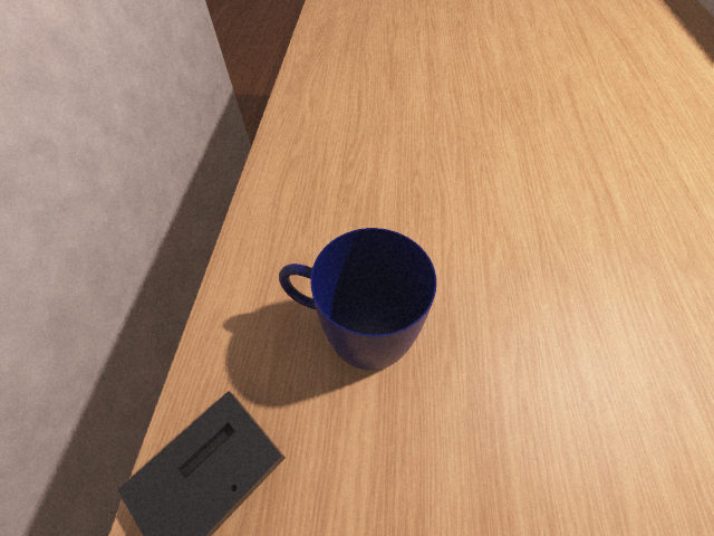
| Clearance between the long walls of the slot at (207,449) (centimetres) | 1.1cm |
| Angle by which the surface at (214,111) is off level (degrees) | 90 degrees |
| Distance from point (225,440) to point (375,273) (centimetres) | 20.3cm |
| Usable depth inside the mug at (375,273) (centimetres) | 9.9cm |
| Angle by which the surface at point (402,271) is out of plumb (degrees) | 3 degrees |
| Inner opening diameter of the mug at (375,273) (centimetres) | 9.7cm |
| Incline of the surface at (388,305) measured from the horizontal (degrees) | 0 degrees |
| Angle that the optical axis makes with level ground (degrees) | 58 degrees |
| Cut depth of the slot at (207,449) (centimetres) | 1.0cm |
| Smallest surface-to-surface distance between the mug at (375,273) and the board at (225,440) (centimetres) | 9.1cm |
